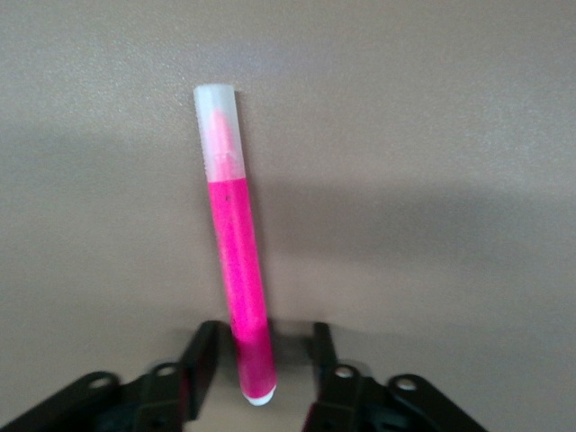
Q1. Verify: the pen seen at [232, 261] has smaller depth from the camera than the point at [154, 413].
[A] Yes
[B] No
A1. [B]

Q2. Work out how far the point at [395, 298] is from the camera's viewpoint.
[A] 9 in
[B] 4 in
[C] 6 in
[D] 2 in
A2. [C]

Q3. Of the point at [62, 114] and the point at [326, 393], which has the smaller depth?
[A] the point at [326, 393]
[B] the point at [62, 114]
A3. [A]

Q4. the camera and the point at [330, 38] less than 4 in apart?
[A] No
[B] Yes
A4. [A]

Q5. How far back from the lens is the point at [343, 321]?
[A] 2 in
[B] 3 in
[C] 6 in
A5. [C]

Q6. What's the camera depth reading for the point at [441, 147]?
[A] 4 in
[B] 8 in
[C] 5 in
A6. [C]

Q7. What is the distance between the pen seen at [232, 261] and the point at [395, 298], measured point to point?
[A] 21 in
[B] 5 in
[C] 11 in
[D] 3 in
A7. [D]

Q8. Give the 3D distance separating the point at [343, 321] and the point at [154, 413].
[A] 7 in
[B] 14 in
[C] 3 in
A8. [C]

